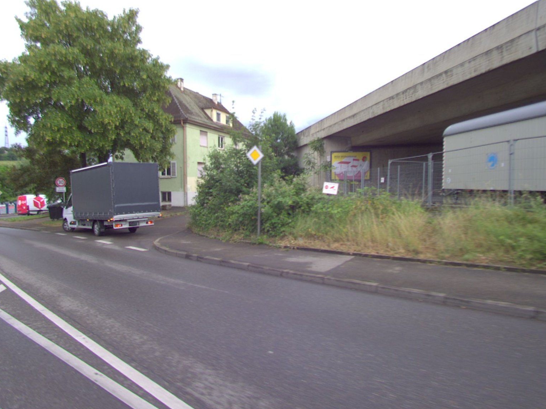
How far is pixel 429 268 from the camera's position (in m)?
6.81

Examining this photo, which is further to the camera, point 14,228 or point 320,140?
point 320,140

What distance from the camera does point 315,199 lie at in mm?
10974

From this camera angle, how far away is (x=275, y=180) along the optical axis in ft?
38.9

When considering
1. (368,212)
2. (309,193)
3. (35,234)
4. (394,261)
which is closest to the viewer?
(394,261)

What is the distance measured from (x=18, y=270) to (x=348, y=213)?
8367mm

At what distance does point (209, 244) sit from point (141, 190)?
600 cm

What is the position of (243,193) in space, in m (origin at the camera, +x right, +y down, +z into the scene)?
(-1.07, -0.39, 12.76)

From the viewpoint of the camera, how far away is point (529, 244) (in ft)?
21.6

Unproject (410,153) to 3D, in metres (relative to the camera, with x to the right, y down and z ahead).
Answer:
(12.84, -4.69, 34.41)

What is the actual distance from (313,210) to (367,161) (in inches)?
1008

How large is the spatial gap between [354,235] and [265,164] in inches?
215

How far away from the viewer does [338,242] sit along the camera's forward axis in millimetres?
9006

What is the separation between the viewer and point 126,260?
964cm

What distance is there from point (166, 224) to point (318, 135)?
20484 millimetres

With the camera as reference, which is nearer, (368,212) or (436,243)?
(436,243)

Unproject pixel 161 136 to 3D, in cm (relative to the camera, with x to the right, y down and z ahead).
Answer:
(-738, -438, 2297)

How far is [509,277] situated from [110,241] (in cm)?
1340

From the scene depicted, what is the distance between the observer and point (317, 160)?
125 ft

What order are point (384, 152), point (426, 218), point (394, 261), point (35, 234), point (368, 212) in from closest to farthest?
point (394, 261) < point (426, 218) < point (368, 212) < point (35, 234) < point (384, 152)

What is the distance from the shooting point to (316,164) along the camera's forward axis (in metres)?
36.8

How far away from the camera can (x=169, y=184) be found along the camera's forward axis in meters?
30.9

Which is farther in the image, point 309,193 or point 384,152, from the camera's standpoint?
point 384,152
